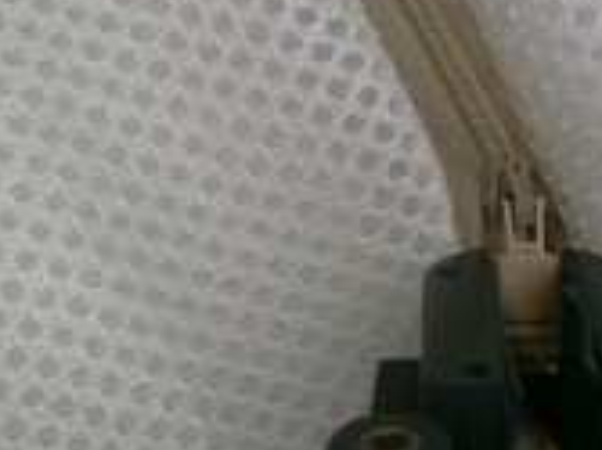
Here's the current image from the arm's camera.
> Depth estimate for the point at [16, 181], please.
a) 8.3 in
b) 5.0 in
b) 5.0 in
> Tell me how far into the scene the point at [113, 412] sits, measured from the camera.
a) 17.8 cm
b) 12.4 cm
b) 12.4 cm
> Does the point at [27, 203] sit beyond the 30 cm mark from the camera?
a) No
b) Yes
a) No
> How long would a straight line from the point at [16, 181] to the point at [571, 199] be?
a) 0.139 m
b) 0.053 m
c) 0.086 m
c) 0.086 m
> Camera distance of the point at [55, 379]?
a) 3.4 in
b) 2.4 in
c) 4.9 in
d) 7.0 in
c) 4.9 in
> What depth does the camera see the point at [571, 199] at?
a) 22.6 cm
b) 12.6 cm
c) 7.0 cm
b) 12.6 cm
